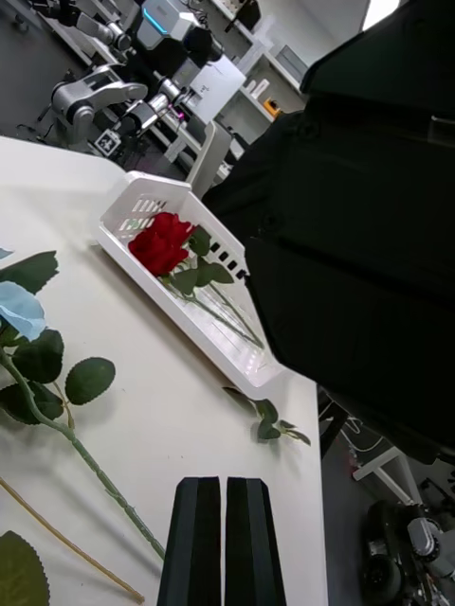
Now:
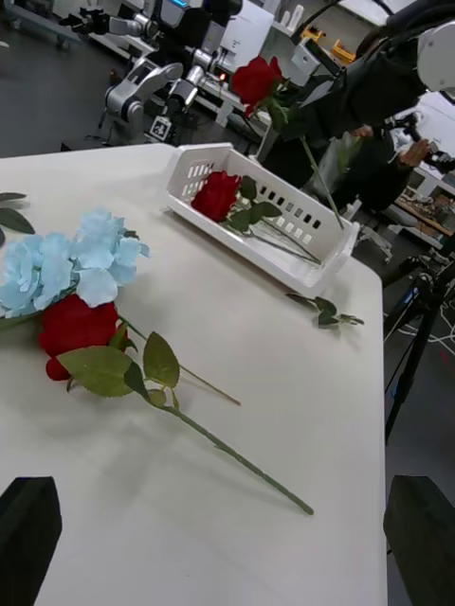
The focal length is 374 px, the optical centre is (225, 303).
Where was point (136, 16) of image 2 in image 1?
[111, 25]
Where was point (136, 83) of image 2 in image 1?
[93, 89]
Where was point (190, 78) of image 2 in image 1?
[152, 103]
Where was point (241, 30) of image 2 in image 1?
[212, 79]
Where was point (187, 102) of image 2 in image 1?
[143, 126]
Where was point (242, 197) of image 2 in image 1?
[189, 249]
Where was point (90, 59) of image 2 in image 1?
[48, 51]
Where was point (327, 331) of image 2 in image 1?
[266, 447]
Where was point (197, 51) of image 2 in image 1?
[166, 81]
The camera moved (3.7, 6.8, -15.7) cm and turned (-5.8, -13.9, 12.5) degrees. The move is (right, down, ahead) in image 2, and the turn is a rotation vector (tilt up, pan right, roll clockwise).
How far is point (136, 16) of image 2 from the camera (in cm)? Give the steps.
In image 1: (111, 25)
Lens distortion: too large to triangulate
Depth: about 200.7 cm
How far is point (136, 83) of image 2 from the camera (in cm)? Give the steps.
In image 1: (93, 89)
Lens distortion: small
With the camera's turn undone = (93, 89) rotated by (5.8, 13.9, -12.5) degrees = (137, 77)
Shift in y = 77 - 83 = -6 px, too small to triangulate
Depth: about 195.8 cm
